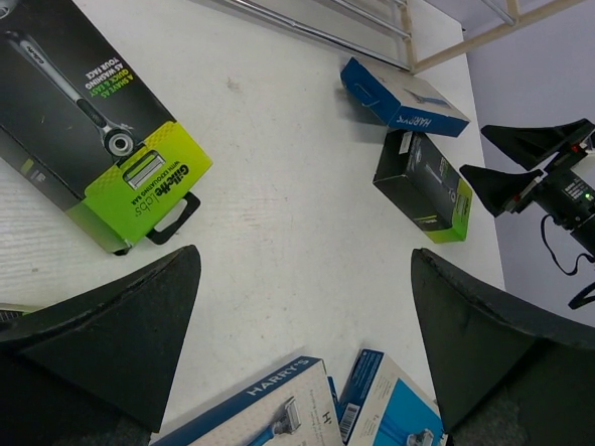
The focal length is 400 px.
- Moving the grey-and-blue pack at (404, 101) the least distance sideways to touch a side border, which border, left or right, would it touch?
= right
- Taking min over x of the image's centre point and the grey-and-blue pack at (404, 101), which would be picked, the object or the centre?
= the centre
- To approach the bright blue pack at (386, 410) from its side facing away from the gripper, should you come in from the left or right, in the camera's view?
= right
